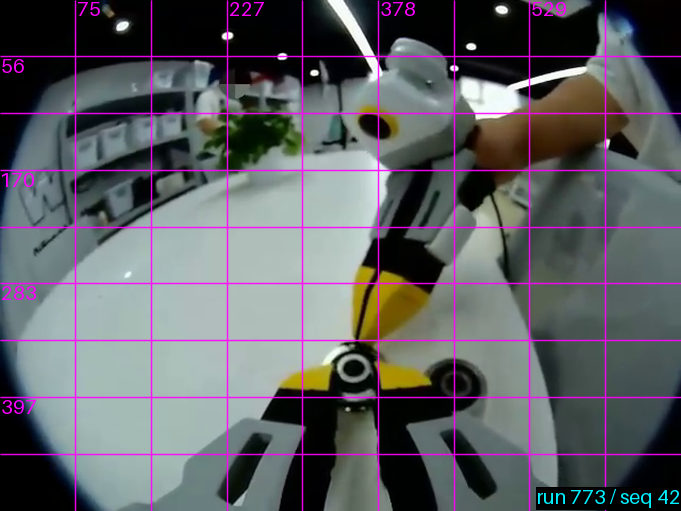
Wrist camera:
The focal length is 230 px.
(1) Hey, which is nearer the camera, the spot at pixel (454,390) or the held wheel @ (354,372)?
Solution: spot at pixel (454,390)
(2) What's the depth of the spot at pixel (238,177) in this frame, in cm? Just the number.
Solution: 101.5
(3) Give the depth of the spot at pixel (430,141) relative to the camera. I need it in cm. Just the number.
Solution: 11.5
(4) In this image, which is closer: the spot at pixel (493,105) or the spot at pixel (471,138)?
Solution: spot at pixel (471,138)
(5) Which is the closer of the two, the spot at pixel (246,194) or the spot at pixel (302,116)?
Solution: spot at pixel (246,194)
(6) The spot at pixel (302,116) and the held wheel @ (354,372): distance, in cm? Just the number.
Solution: 543.3
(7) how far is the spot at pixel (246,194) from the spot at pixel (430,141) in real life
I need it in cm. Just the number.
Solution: 64.1
